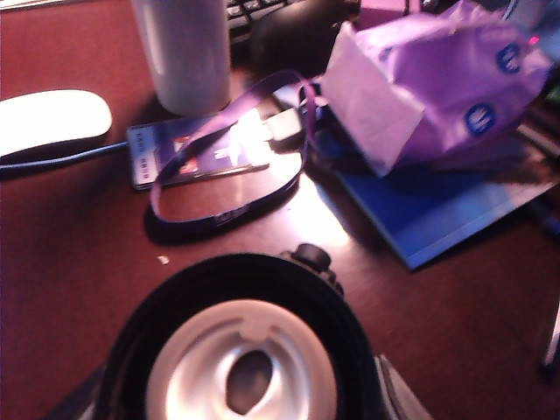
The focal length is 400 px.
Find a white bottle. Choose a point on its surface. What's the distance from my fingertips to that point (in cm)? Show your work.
Where the fingertips would meet: at (247, 363), depth: about 9.6 cm
White bottle: at (184, 32), depth: about 27.6 cm
Ahead = object depth - fingertip depth = 27.6 - 9.6 = 18.0 cm
Right of the fingertips: about -6.1 cm
Down from the fingertips: about -15.9 cm
Total distance = sqrt(ahead^2 + right^2 + down^2) = sqrt(18.0^2 + (-6.1)^2 + (-15.9)^2) = 24.8 cm
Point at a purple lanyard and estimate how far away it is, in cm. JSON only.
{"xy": [205, 225], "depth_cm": 27.6}
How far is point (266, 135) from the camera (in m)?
0.327
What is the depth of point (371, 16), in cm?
38.7
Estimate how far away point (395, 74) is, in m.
0.249
